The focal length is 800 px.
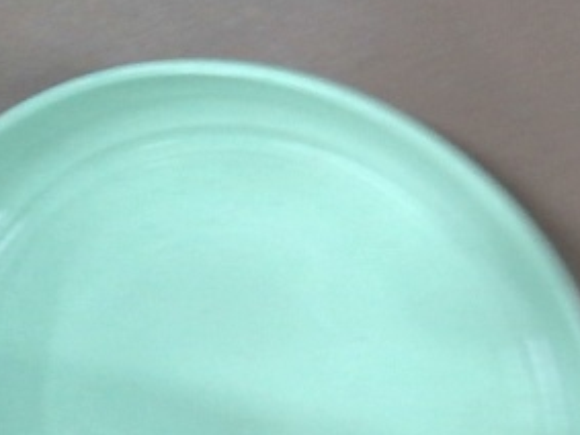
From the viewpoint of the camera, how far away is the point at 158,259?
21.6 centimetres

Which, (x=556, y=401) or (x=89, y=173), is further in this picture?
(x=89, y=173)

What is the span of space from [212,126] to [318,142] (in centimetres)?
2.7

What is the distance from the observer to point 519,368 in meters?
0.191

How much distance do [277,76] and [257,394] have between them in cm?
8.5

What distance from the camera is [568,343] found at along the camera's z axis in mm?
175

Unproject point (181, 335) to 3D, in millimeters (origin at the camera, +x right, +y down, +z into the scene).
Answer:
(-29, 32, 216)

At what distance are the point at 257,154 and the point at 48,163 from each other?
5.4 cm

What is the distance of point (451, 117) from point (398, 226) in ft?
0.099

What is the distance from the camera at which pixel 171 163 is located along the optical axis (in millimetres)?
210

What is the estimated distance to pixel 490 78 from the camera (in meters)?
0.196

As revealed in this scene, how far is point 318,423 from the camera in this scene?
8.21 inches

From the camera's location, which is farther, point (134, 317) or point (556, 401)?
point (134, 317)

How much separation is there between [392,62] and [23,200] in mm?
102

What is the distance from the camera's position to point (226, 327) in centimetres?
21.3

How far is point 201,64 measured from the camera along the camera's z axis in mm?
184

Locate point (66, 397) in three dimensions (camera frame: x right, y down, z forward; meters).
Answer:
(-0.063, 0.051, 0.227)

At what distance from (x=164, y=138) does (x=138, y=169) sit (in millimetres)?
12

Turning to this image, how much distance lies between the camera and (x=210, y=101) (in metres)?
0.196

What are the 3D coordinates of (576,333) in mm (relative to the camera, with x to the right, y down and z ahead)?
(64, 26, 170)
